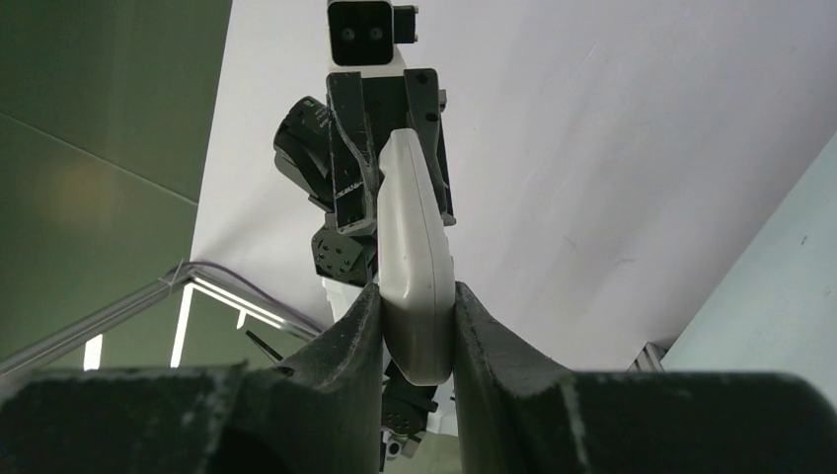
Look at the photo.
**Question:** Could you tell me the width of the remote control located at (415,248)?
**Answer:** roughly 25 millimetres

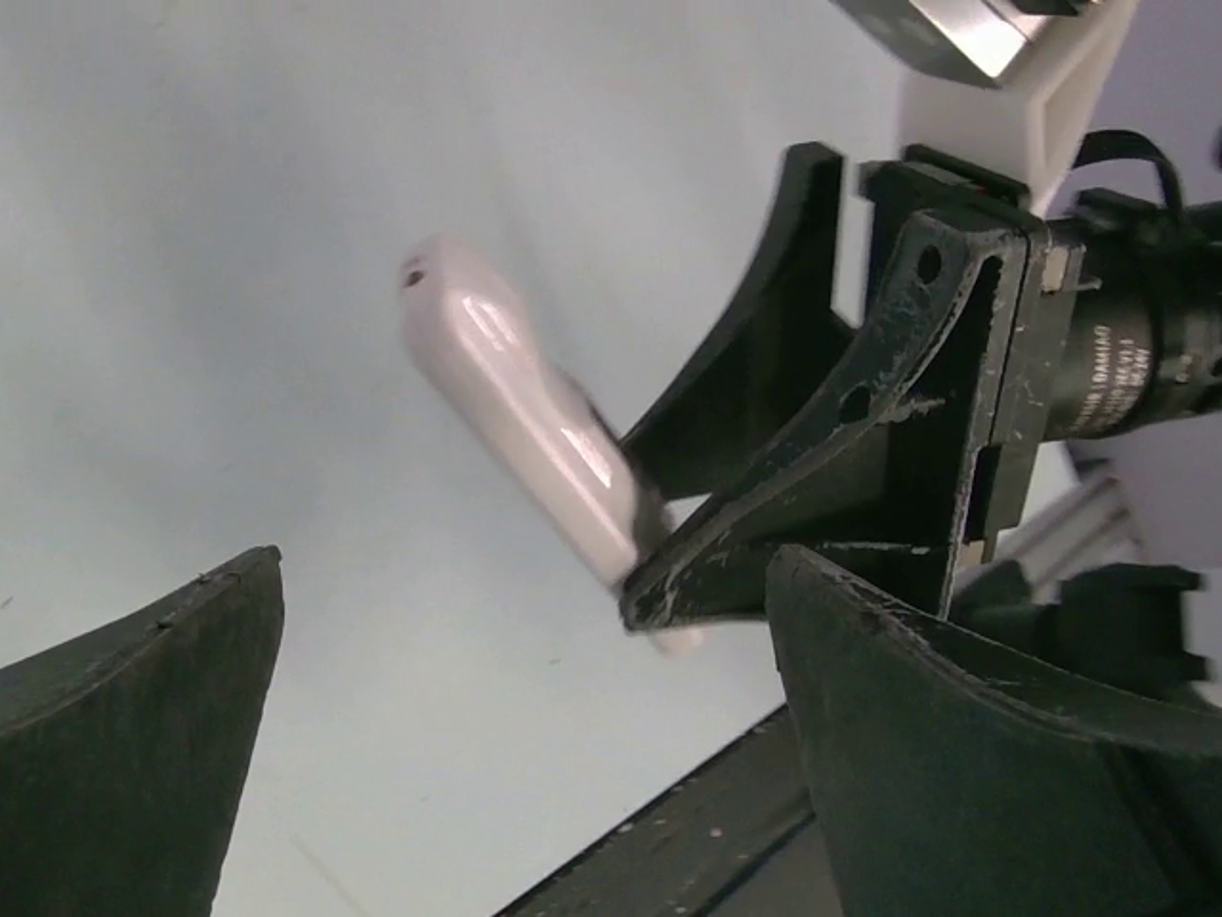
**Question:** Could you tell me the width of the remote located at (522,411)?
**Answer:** roughly 23 millimetres

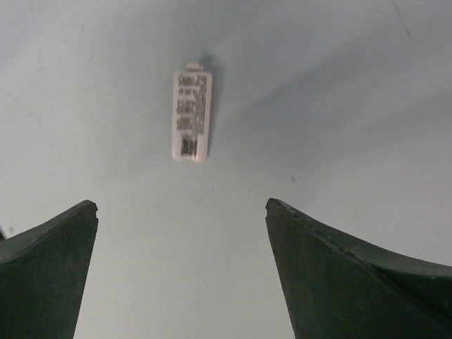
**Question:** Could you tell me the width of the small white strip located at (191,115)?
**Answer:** roughly 24 millimetres

